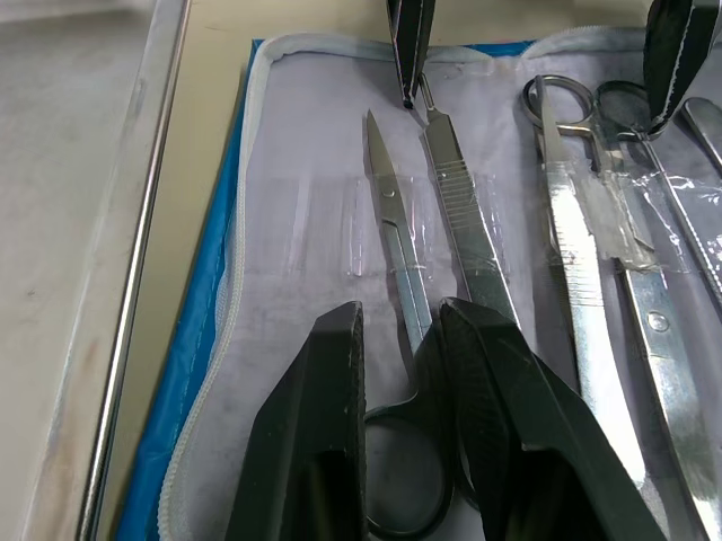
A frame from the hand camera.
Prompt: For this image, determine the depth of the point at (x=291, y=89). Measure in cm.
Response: About 15 centimetres.

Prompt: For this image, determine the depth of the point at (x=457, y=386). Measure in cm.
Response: About 9 centimetres.

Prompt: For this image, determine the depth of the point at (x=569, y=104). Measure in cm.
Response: About 14 centimetres.

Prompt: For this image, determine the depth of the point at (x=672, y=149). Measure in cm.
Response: About 13 centimetres.

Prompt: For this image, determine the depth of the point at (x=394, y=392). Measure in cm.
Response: About 10 centimetres.

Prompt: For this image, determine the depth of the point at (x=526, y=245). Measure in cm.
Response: About 11 centimetres.

